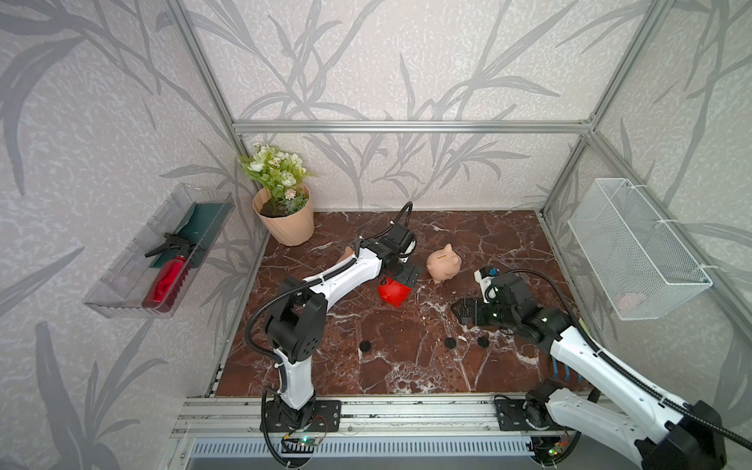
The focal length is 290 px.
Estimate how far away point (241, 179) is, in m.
1.062
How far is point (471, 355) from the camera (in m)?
0.855
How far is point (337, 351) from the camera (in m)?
0.862
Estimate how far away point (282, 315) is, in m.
0.502
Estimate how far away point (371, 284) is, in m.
1.012
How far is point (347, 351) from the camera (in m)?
0.865
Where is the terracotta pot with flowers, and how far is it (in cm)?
(285, 204), 101.1 cm
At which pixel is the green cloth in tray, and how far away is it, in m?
(201, 225), 0.758 m
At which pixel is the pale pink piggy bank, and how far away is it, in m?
(442, 264), 0.958 m
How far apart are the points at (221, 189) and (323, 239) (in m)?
0.382
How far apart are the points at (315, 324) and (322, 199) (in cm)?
82.2
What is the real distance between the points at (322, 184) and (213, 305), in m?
0.572
